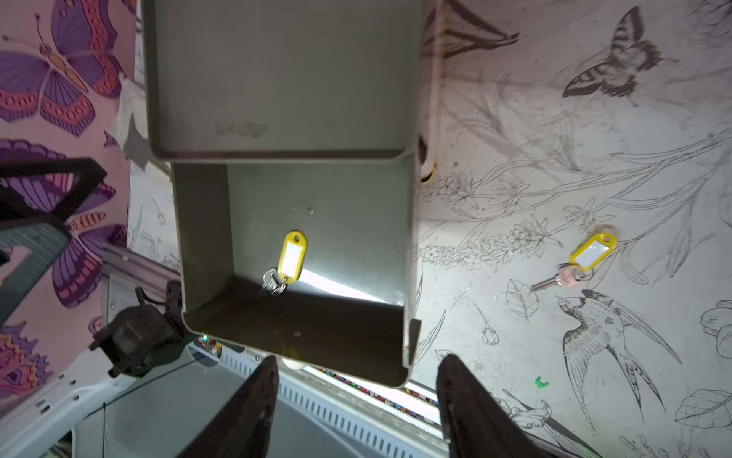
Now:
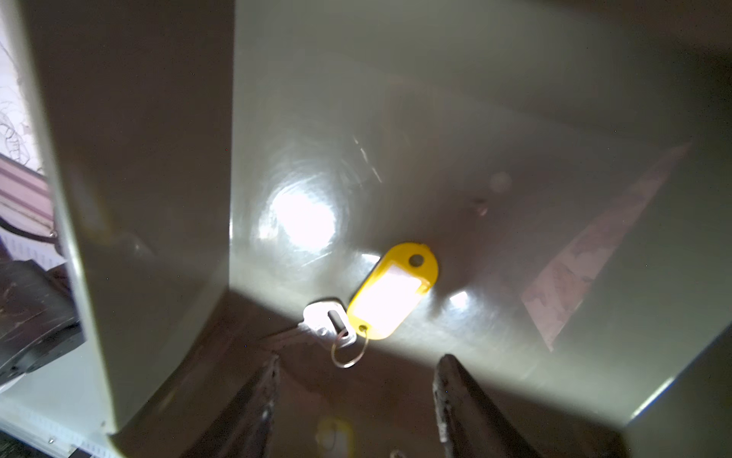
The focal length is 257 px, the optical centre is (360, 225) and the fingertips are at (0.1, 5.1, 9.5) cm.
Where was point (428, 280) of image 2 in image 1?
[303, 247]
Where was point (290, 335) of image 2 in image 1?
[262, 293]
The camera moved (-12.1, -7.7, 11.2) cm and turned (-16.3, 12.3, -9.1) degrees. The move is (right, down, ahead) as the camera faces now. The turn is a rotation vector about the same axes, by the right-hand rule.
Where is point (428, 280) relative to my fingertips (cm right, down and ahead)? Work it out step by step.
Match in image 1: (303, 247)
Lens distortion: small
Without the rotation = (303, 247) rotated by (16.3, -12.3, 9.1) degrees = (242, 157)
Shift in x = 242 - 428 = -186 px
Pixels from centre = 242 - 360 = -118 px
Depth = (focal length × move right - pixels from centre × move ahead) / shift = (257 × (-12.1) - (-118) × 11.2) / (-186) = (-3109.7 - (-1321.6)) / (-186) = -1788.1 / (-186) = 9.6 cm
Right of the camera ≈ 2.6 cm
Down from the camera ≈ 1.9 cm
Offset = (right, down, depth) - fingertips = (2.6, 1.9, 9.6) - (0.1, 5.1, 9.5) = (2.5, -3.2, 0.1) cm
If I closed now, would that point be between the fingertips? no
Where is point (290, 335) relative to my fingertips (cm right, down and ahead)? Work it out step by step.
Match in image 1: (262, 293)
Lens distortion: small
Without the rotation = (262, 293) rotated by (16.3, -12.3, 9.1) degrees = (191, 200)
Shift in y = 200 - 335 = -135 px
Pixels from centre = 200 - 225 = -25 px
Depth = (focal length × move down - pixels from centre × move ahead) / shift = (257 × (-7.7) - (-25) × 11.2) / (-135) = (-1978.9 - (-280)) / (-135) = -1698.9 / (-135) = 12.6 cm
Right of the camera ≈ -3.4 cm
Down from the camera ≈ 5.0 cm
Offset = (right, down, depth) - fingertips = (-3.4, 5.0, 12.6) - (0.1, 5.1, 9.5) = (-3.5, -0.1, 3.1) cm
If I closed now, would that point be between the fingertips? no
